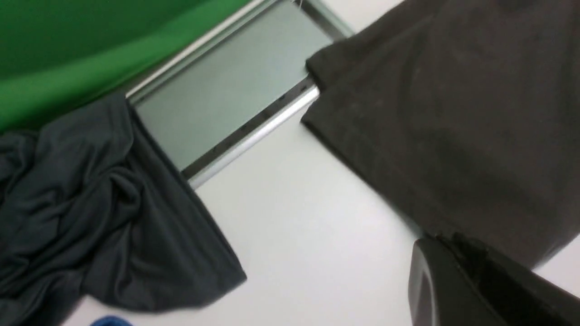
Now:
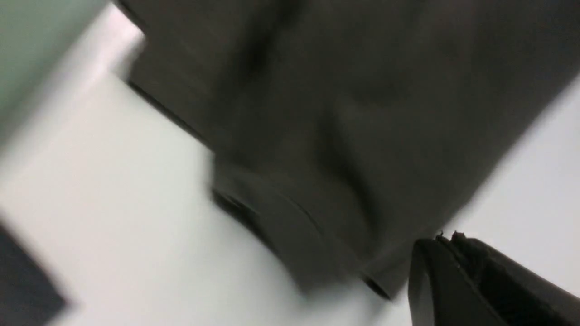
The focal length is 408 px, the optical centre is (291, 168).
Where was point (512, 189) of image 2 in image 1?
out of view
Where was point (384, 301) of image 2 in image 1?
hidden
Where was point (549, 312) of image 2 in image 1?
on the gripper
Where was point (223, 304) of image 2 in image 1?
[366, 297]
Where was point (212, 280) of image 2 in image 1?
[359, 277]
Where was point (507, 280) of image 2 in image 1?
on the gripper
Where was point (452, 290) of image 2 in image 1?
on the gripper
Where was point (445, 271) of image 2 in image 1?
on the gripper
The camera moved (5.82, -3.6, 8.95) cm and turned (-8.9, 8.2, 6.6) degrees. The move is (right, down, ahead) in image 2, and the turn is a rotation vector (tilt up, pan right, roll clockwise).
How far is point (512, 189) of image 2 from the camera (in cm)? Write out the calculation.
Same point in image 1: out of view, so can't triangulate
Depth by eye ≈ 24.6 cm
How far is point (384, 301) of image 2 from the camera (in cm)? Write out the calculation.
Same point in image 1: hidden, so can't triangulate
Depth by eye ≈ 23.7 cm
